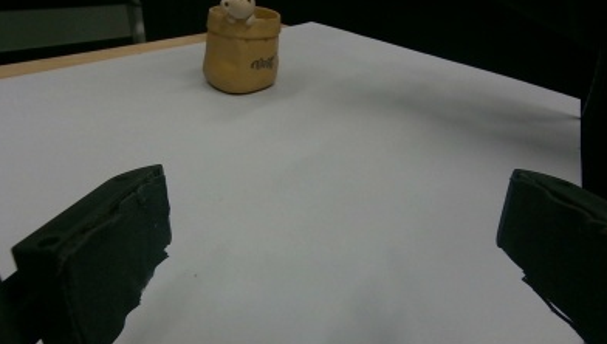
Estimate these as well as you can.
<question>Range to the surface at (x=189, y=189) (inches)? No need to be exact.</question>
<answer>9 inches</answer>
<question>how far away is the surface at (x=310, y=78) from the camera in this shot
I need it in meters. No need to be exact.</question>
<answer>0.43 meters</answer>
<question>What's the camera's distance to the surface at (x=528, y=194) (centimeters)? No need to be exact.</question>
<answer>8 centimeters</answer>
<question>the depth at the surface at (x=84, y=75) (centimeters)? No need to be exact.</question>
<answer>36 centimeters</answer>
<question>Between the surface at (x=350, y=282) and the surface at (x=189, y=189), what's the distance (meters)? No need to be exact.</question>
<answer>0.12 meters</answer>
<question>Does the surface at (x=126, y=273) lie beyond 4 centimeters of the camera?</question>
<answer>yes</answer>
